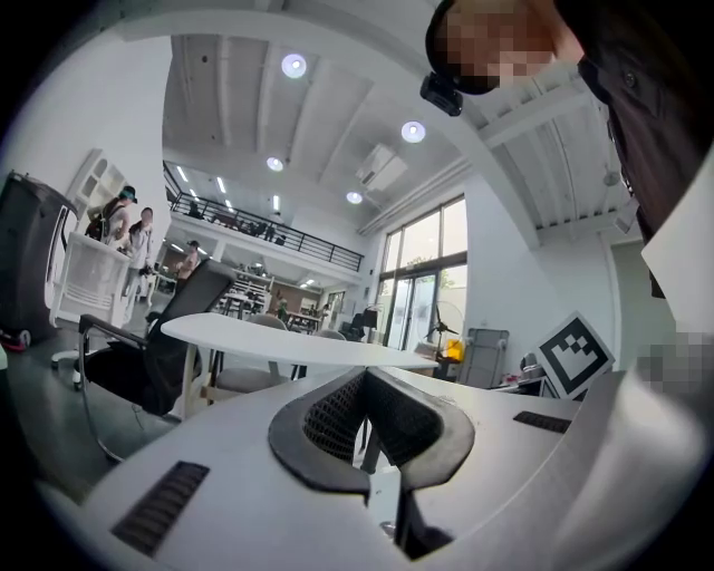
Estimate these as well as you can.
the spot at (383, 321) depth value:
5.06 meters
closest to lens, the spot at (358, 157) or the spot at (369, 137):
the spot at (369, 137)
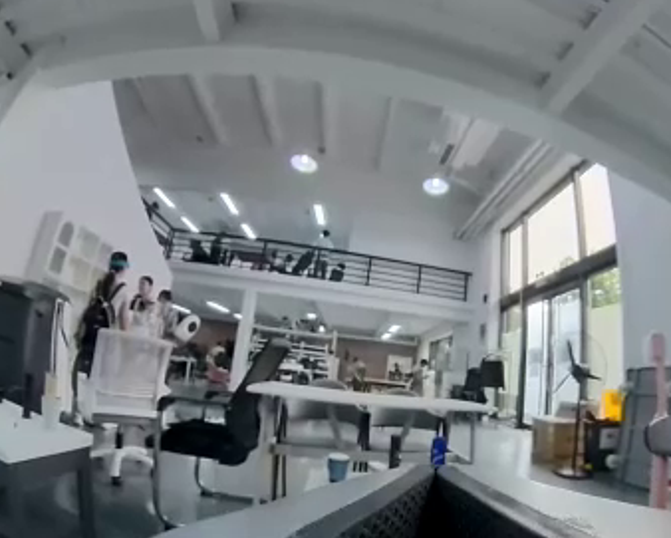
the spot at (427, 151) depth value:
6.10 meters
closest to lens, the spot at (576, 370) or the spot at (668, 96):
the spot at (668, 96)
